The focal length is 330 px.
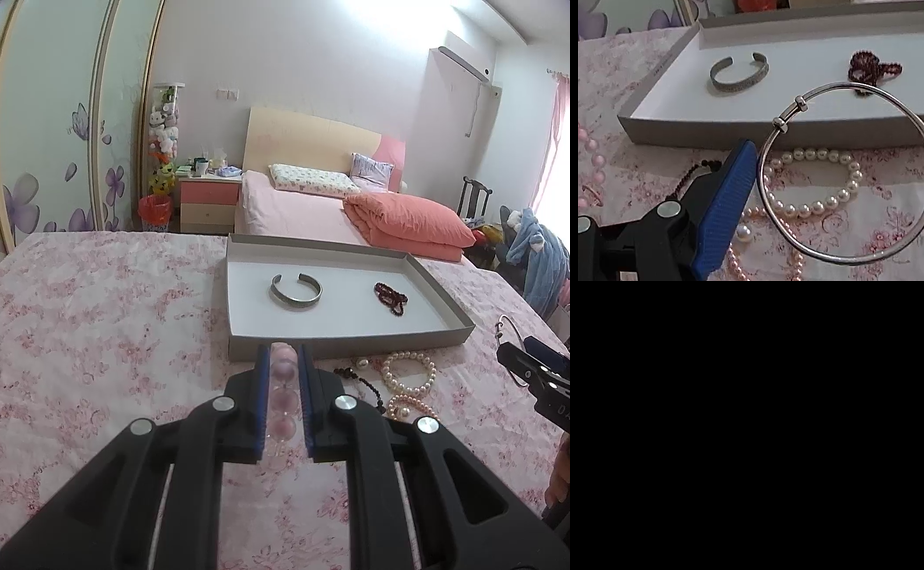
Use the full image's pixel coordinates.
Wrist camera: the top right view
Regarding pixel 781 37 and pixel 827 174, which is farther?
pixel 781 37

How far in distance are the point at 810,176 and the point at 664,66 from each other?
0.761ft

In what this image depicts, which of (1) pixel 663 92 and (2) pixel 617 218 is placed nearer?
(2) pixel 617 218

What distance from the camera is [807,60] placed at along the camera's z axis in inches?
14.02

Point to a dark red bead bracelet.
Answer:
[874, 69]

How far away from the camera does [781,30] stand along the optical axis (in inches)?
16.09

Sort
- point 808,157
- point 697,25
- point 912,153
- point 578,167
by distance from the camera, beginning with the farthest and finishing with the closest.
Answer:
point 697,25, point 578,167, point 808,157, point 912,153

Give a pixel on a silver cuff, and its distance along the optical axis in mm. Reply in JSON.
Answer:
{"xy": [740, 75], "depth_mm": 371}

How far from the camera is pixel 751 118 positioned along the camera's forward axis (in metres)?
0.312

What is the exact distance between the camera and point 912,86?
0.275m

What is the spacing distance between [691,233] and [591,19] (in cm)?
131.2

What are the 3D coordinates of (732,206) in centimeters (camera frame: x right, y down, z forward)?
(-0.6, 2.1, 10.3)

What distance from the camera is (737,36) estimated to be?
433 mm

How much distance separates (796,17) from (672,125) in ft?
0.720

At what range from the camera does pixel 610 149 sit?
13.41 inches

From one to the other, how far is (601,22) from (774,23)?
1.064m

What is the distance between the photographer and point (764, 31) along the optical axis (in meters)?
0.417

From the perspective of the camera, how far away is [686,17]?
67.66 inches

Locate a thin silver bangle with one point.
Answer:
(847, 173)

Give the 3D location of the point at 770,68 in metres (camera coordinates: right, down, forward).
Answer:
(0.021, -0.081, 0.364)
